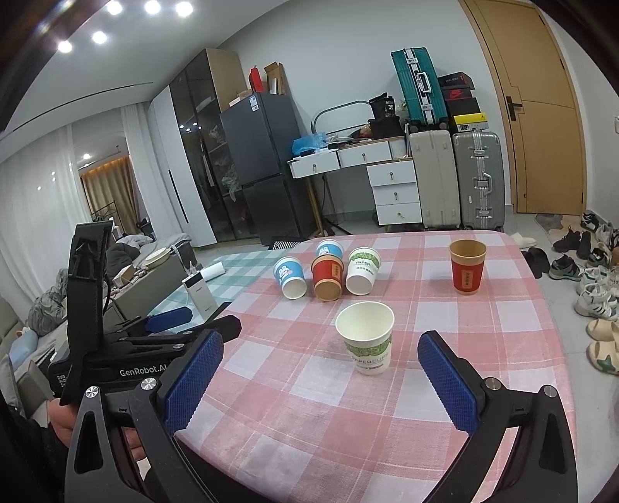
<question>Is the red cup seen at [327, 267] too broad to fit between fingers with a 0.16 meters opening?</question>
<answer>Nope.</answer>
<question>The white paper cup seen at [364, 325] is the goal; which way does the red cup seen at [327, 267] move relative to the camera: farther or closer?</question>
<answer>Closer.</answer>
